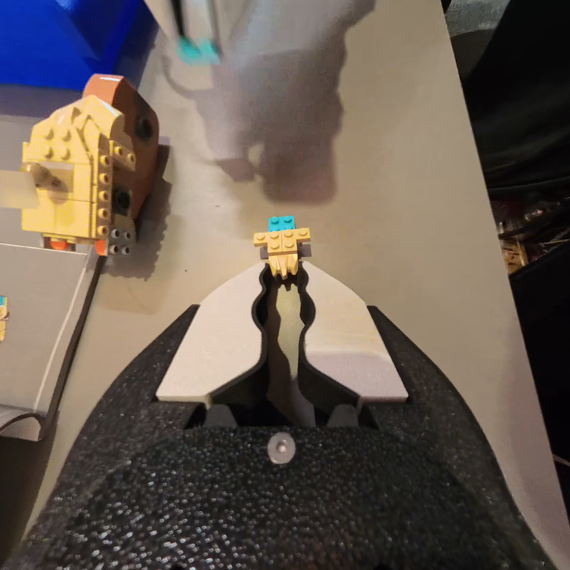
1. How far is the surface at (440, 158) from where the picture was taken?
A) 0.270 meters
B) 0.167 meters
B
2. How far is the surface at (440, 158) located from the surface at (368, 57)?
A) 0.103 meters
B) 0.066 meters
A
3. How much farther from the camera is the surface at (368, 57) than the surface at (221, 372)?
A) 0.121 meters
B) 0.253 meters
A
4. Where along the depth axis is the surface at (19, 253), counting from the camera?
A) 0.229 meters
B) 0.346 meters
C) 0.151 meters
C
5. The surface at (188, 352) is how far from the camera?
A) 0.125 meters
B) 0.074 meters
B
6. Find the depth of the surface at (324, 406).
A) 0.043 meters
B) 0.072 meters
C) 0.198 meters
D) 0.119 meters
B
